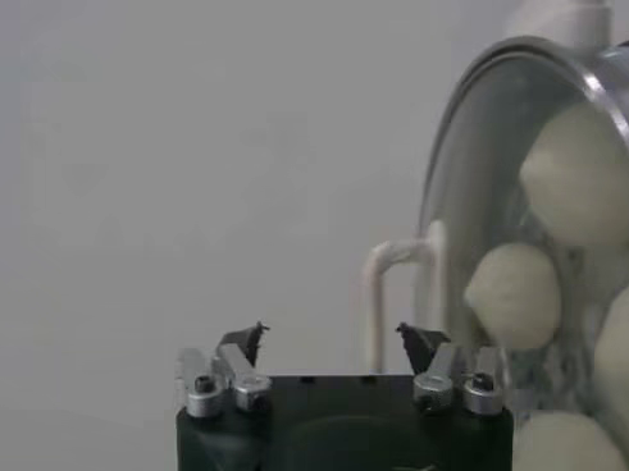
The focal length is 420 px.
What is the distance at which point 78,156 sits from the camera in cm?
50.9

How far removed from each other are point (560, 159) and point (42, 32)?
0.589 metres

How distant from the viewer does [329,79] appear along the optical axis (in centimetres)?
50.9

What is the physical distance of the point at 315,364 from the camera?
0.519m

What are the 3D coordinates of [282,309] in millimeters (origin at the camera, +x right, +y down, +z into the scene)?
(-39, 90, 515)

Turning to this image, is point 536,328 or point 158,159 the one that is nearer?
point 536,328

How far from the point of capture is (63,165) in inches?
20.01

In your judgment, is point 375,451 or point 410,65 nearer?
point 375,451

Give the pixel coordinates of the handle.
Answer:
(375, 288)

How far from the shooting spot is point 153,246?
509 millimetres

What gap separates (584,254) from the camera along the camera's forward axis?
0.787ft

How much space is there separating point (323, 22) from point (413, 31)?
0.109 metres

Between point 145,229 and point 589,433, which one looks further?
point 145,229

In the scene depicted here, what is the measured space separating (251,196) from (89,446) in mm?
377

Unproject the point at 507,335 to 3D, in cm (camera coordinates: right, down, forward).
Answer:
(12.6, 6.5, 27.4)

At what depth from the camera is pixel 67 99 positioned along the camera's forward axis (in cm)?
51.0

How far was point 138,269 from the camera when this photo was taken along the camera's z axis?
0.510m

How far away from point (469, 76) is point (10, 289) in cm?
55.5
